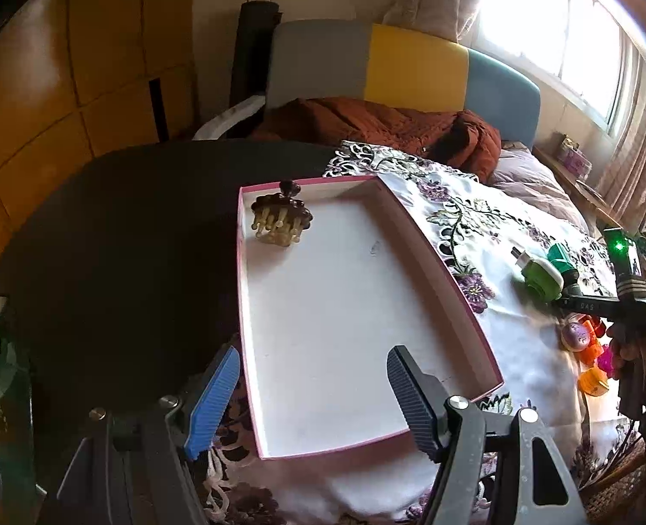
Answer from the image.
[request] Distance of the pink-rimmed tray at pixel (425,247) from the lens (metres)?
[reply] 0.261 m
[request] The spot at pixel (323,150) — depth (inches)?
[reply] 18.2 in
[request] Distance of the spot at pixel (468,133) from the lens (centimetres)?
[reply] 59.8 cm
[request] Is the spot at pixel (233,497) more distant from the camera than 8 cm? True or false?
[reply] true
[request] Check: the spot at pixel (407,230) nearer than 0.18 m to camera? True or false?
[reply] false
